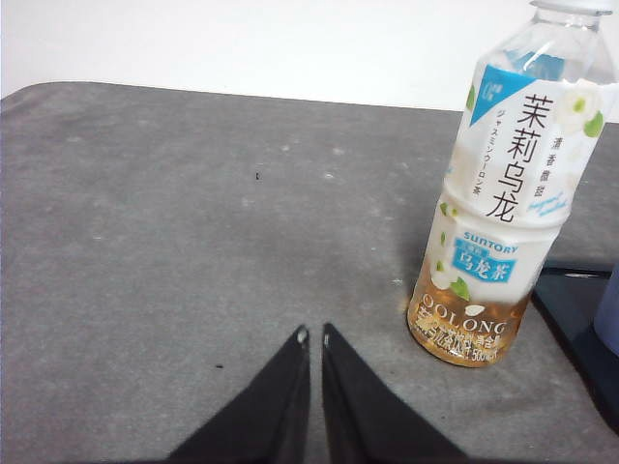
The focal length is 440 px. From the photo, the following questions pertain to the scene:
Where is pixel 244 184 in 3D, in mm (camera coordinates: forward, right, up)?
(452, -75, 50)

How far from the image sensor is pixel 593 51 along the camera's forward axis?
0.18 meters

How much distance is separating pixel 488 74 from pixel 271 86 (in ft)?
1.79

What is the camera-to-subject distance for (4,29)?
0.64 meters

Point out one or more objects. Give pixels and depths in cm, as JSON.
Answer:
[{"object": "pale tea bottle", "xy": [508, 198], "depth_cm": 20.2}]

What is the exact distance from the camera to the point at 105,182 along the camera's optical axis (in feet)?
1.41

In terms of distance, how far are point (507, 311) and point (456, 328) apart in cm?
3.0

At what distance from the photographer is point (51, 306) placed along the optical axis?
289mm

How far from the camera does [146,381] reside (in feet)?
0.81

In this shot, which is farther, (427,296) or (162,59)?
(162,59)

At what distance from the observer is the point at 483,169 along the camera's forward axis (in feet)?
0.68

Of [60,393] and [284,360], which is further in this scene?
[60,393]

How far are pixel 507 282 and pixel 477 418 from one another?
3.19 inches

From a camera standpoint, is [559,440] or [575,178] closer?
[575,178]

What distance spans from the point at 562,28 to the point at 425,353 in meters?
0.19

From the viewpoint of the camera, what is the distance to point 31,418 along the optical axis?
0.22 m

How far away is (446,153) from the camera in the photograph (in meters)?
0.57

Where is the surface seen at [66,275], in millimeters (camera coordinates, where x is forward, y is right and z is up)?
(314, -178, -31)
